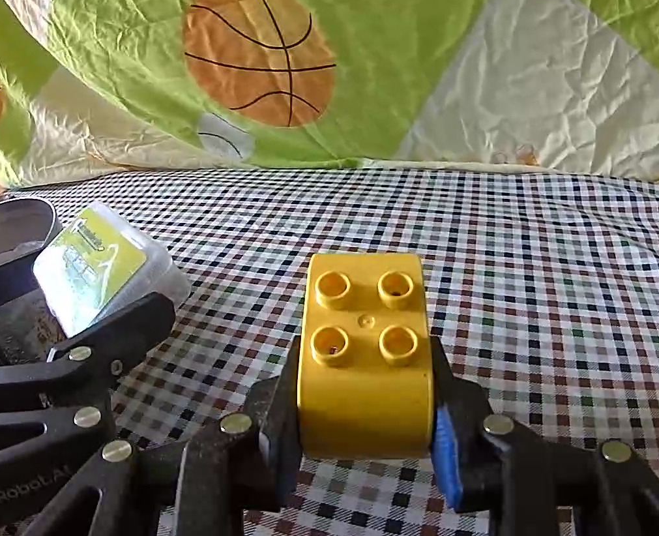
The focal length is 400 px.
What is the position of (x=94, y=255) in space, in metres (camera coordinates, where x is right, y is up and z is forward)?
(-0.098, 0.004, 0.146)

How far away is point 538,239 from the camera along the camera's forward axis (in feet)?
0.891

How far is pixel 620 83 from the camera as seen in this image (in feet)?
0.869

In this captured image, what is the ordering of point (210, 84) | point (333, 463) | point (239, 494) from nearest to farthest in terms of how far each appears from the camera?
1. point (239, 494)
2. point (333, 463)
3. point (210, 84)

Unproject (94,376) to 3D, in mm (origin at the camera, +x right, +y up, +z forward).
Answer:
(-67, -31, 97)

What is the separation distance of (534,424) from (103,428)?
17.0cm

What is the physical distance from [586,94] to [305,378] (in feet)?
1.173

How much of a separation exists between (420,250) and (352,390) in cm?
20.5

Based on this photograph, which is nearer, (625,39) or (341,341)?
(341,341)

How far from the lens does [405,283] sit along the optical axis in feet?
0.334

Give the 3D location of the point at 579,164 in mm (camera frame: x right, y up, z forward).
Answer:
(246, 100, 331)

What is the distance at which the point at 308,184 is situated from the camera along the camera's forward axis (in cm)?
38.8

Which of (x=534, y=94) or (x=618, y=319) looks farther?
(x=534, y=94)

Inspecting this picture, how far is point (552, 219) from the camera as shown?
289mm

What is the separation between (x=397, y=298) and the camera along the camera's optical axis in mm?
97

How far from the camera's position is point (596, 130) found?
0.987 feet

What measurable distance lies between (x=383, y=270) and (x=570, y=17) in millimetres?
318

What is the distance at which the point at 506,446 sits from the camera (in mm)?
68

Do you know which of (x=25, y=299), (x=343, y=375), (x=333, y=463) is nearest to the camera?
(x=343, y=375)

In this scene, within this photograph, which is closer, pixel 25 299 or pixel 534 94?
pixel 25 299

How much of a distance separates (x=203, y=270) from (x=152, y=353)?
84 mm

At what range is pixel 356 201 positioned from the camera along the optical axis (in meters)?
0.345

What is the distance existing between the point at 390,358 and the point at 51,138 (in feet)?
1.963
